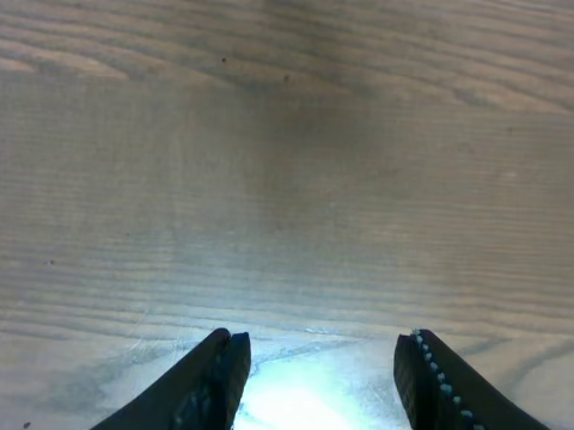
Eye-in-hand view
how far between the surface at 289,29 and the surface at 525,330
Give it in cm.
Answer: The actual distance between the surface at 289,29 and the surface at 525,330 is close to 29 cm.
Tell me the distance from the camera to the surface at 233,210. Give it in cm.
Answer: Seen from the camera, the surface at 233,210 lies at a depth of 28 cm.
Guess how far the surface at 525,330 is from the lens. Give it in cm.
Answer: The photo places the surface at 525,330 at a depth of 28 cm.
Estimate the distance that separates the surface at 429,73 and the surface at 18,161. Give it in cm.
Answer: A straight line from the surface at 429,73 to the surface at 18,161 would be 30 cm long.
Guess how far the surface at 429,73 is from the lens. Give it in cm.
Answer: Looking through the camera, the surface at 429,73 is about 29 cm away.
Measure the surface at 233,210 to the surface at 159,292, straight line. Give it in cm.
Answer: distance from the surface at 233,210 to the surface at 159,292 is roughly 7 cm
